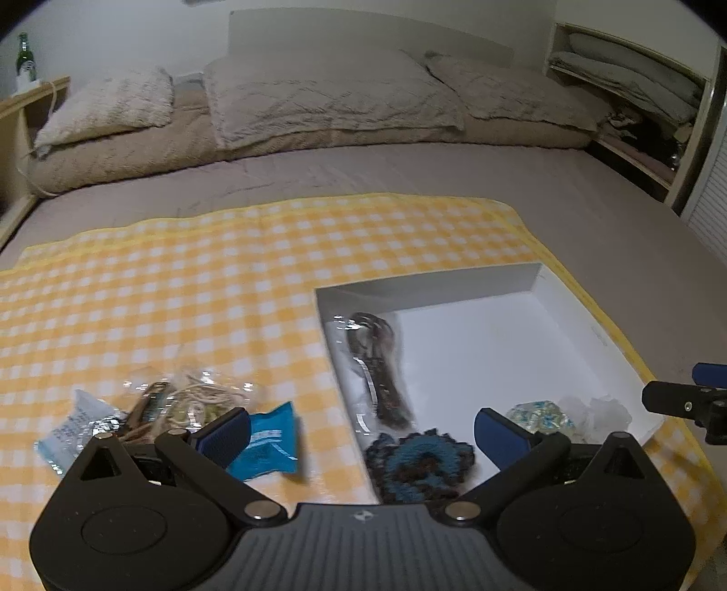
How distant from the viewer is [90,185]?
0.556 meters

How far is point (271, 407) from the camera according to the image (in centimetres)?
29.2

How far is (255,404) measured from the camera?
0.292 meters

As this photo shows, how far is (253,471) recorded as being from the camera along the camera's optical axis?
0.797ft

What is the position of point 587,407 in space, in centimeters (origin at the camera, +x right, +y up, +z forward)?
(21.7, -7.3, 26.9)

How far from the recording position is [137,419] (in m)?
0.249

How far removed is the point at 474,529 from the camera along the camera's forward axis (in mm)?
54

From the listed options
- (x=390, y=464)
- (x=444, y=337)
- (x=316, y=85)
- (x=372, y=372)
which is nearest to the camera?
(x=390, y=464)

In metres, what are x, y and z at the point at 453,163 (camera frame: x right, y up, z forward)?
(0.225, 0.415, 0.744)

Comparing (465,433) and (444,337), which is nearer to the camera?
(465,433)

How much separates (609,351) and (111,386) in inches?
21.69

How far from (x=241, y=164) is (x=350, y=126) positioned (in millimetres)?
289

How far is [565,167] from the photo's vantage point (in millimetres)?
863

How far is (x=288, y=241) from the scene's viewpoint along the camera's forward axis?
463 mm

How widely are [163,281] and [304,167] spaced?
1.335 ft

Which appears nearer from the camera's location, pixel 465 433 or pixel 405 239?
pixel 465 433

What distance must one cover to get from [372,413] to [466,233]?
364 mm

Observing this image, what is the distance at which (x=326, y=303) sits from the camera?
0.342 meters

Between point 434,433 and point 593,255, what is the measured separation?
0.548 meters

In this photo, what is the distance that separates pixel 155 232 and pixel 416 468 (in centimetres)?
50.2

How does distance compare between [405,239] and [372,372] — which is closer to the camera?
[372,372]

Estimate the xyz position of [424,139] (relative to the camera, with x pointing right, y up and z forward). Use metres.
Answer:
(0.173, 0.535, 0.823)

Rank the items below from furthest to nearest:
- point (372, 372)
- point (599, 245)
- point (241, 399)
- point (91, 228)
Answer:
point (599, 245), point (91, 228), point (372, 372), point (241, 399)
